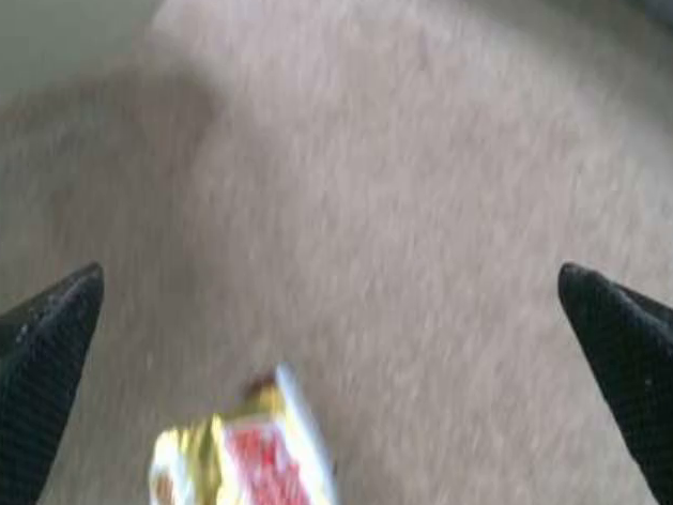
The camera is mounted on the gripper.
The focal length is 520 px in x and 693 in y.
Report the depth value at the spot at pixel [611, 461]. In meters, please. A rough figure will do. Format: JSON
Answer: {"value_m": 0.24}
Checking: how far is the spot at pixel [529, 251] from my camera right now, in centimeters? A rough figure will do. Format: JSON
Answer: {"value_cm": 30}
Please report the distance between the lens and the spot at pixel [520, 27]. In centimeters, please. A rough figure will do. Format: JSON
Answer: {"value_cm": 43}
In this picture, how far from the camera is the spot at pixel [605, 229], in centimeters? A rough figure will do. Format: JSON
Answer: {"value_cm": 32}
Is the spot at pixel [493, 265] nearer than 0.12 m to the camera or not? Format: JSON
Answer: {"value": false}
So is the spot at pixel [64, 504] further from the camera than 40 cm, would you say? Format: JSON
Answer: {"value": false}
